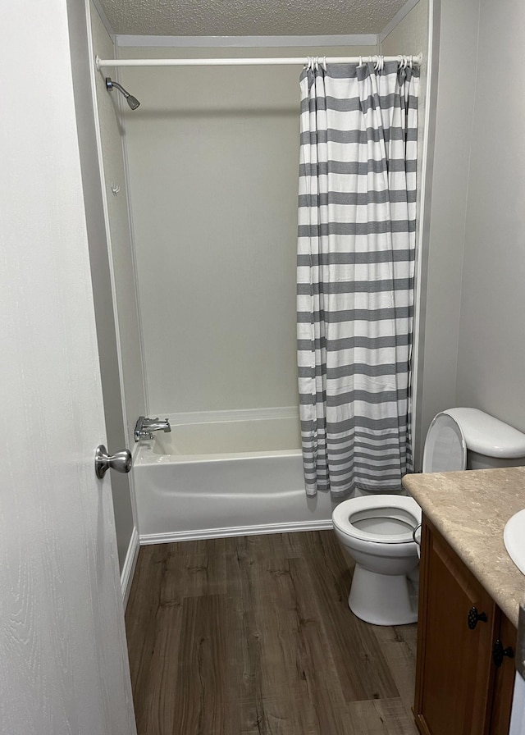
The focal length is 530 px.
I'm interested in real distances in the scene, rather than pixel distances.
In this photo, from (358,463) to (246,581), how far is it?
0.79 meters

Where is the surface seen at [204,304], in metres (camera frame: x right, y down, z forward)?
(-0.36, -0.39, 3.25)

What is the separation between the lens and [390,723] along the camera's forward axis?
167 cm

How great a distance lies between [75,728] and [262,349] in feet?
8.38

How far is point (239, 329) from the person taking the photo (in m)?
3.30

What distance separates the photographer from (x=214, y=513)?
9.05 feet

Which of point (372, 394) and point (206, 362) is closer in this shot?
point (372, 394)

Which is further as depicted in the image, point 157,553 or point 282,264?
point 282,264

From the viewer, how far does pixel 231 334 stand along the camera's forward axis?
331 centimetres

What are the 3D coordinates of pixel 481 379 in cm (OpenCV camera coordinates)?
(91, 5, 218)

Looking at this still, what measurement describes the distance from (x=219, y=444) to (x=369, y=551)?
60.7 inches

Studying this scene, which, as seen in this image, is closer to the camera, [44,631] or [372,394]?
[44,631]

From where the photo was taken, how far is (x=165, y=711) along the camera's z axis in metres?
1.73

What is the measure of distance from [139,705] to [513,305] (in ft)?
6.21

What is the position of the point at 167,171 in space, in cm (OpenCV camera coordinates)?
(-55, -113, 305)

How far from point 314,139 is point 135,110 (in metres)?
1.19

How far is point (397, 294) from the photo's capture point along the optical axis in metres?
2.48

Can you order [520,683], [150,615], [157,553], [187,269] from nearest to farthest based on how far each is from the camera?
[520,683]
[150,615]
[157,553]
[187,269]

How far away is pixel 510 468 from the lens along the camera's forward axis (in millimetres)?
1563

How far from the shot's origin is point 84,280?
1114mm

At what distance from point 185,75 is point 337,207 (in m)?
1.31

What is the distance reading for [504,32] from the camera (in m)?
1.92

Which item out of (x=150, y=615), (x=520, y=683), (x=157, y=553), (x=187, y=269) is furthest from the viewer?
(x=187, y=269)
